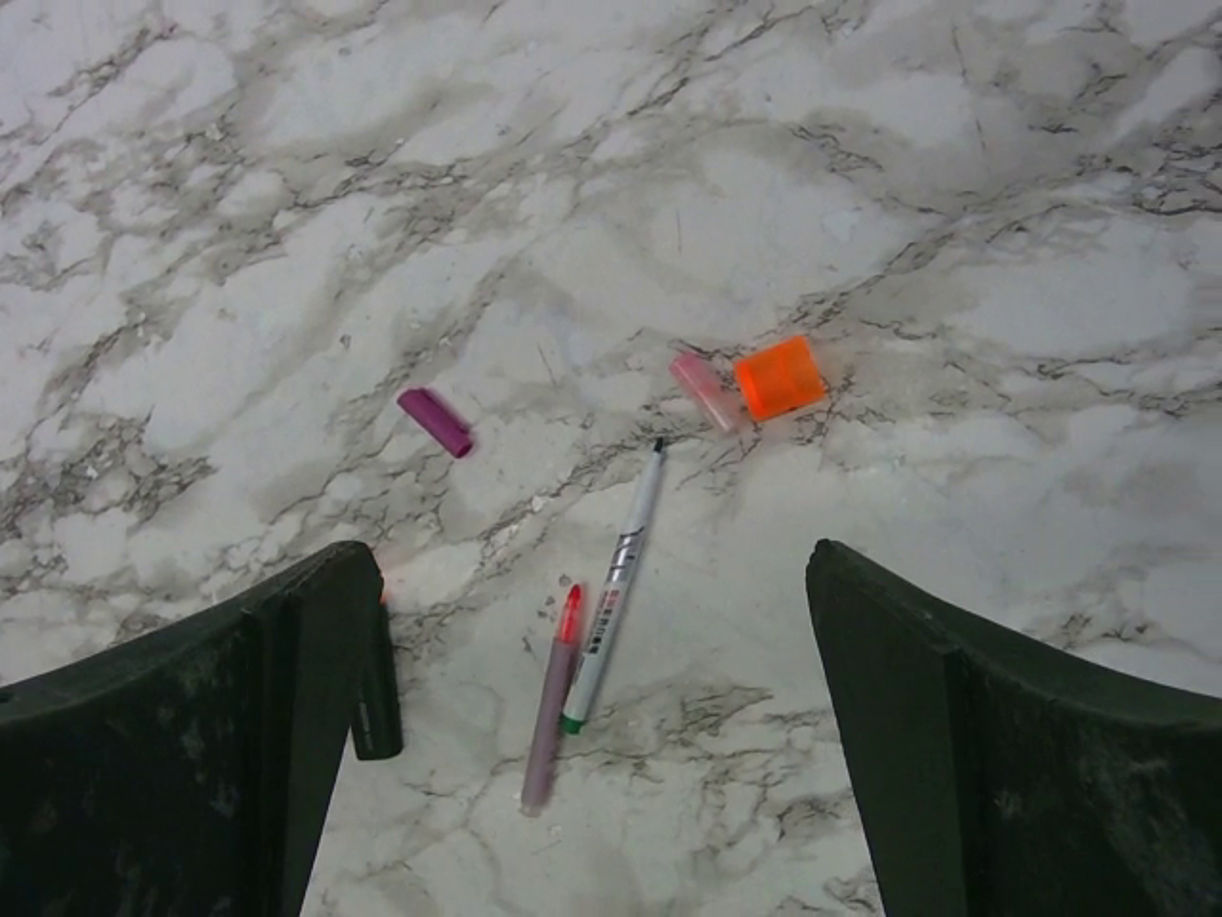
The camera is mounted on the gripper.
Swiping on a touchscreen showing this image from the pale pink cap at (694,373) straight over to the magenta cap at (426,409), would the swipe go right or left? Left
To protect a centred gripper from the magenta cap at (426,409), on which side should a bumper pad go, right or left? Left
